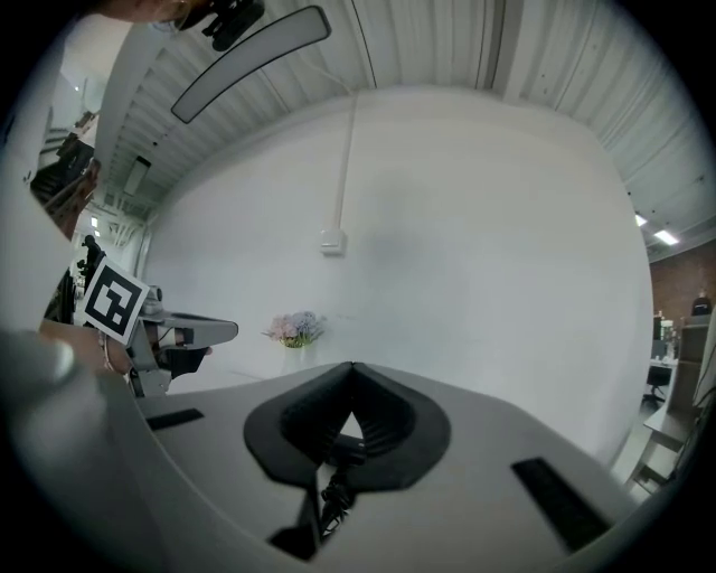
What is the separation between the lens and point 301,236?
69.3cm

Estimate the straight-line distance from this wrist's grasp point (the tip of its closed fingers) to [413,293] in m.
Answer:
0.484

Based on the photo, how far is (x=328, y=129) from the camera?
0.804m

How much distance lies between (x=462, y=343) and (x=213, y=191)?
6.020 ft

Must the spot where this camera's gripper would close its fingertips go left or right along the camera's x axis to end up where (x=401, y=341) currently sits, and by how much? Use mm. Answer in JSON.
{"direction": "right", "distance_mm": 148}

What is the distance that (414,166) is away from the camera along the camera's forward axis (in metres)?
0.629

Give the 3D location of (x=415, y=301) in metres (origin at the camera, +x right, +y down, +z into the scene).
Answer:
(0.191, 0.060, 0.544)

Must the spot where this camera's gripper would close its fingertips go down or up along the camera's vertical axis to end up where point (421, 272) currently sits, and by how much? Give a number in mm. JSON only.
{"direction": "up", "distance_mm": 91}

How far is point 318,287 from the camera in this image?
2.081ft

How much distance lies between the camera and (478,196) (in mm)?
545

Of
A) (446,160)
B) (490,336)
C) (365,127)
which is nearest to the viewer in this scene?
(490,336)

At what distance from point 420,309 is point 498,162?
77.5 cm

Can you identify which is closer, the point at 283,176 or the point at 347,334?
the point at 347,334

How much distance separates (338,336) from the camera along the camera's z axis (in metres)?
0.585

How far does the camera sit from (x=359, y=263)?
2.004 ft

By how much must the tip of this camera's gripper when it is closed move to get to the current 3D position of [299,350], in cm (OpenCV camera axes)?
(-22.1, 20.8, 50.3)

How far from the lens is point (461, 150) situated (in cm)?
59.1

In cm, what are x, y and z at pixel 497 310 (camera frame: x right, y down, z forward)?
(46.8, 9.1, 47.2)

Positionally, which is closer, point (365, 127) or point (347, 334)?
point (347, 334)

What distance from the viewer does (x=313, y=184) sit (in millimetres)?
734

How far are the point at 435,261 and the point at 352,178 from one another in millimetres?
509

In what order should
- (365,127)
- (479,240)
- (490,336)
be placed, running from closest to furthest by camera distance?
1. (490,336)
2. (479,240)
3. (365,127)

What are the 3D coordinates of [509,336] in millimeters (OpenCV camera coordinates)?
(513, 179, 446)

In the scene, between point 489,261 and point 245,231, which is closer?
point 489,261

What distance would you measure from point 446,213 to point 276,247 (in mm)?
725

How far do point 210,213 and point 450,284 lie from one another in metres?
1.526

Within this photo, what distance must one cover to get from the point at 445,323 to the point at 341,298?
1.205 feet
